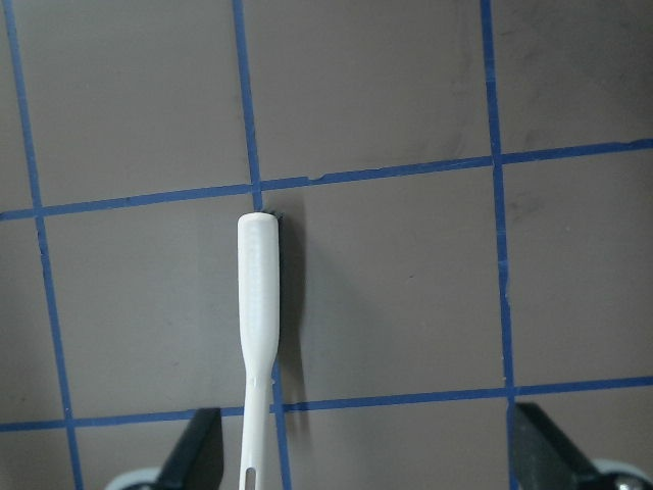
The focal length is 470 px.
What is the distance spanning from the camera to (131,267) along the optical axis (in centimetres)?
50.6

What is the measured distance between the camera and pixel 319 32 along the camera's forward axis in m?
0.468

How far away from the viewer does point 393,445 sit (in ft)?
1.660

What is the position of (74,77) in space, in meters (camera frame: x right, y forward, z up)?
(-0.264, 0.482, 0.169)

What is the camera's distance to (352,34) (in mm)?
467

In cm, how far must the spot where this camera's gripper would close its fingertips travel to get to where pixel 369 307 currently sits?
33.5

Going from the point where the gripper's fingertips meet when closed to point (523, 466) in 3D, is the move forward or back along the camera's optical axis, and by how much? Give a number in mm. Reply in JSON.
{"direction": "back", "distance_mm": 23}

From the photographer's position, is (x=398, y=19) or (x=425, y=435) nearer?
(x=398, y=19)

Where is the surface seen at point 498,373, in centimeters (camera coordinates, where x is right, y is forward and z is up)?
(17.2, 49.0, -13.7)

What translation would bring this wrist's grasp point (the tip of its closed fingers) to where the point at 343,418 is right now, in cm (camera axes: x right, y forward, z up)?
(0.1, 34.7, -13.0)

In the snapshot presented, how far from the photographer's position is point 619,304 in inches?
18.69

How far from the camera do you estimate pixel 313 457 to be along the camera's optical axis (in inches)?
20.21

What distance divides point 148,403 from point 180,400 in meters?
0.037

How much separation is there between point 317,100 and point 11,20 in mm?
327

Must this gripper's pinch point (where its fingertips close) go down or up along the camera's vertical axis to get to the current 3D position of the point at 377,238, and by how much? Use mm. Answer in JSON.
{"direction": "up", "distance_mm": 63}

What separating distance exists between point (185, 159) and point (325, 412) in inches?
12.08

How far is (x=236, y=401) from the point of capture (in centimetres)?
51.4

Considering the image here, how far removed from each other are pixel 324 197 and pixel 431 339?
0.605 ft

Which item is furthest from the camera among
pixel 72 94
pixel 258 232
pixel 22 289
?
pixel 22 289

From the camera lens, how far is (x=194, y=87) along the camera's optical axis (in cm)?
48.1

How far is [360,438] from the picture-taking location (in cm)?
50.8

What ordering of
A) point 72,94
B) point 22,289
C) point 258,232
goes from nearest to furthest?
1. point 258,232
2. point 72,94
3. point 22,289

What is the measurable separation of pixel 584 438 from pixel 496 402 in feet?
0.322

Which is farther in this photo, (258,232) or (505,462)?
(505,462)

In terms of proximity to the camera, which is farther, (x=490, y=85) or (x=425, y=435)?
(x=425, y=435)

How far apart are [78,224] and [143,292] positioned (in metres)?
0.100

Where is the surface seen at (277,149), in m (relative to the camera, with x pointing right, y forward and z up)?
(-0.057, 0.483, 0.094)
